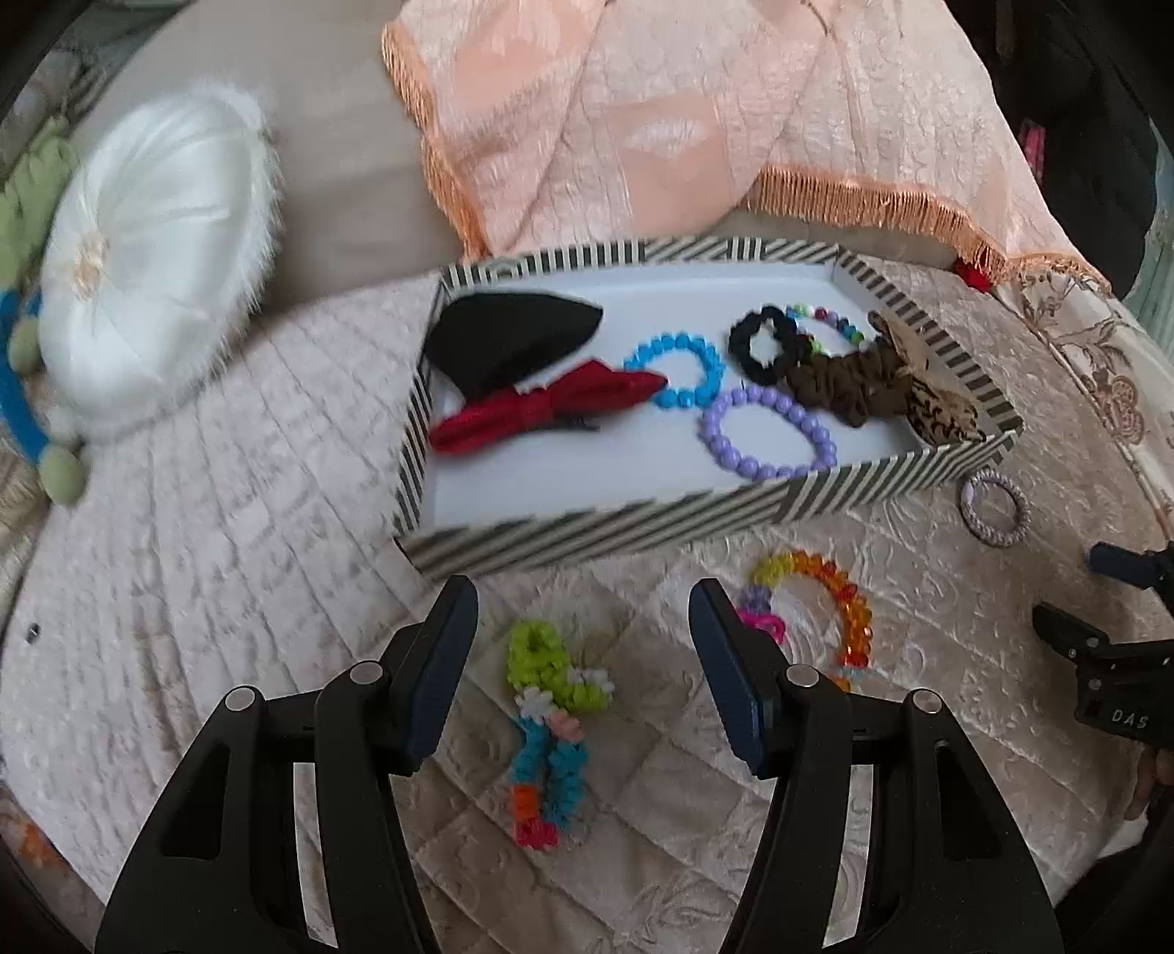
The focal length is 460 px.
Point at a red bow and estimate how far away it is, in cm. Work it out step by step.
Location: (593, 389)
Edge pixels: (430, 433), (651, 372)
Apparent size = sqrt((651 - 430)**2 + (433 - 372)**2) = 229 px
Physical size ~ 9.5 cm
Depth = focal length * physical size / apparent size = 460 * 9.5 / 229 = 19.1 cm
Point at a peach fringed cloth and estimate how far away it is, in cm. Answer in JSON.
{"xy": [569, 120], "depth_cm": 27.8}
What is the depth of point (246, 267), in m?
0.25
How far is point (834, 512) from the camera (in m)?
0.17
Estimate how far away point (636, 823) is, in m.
0.10
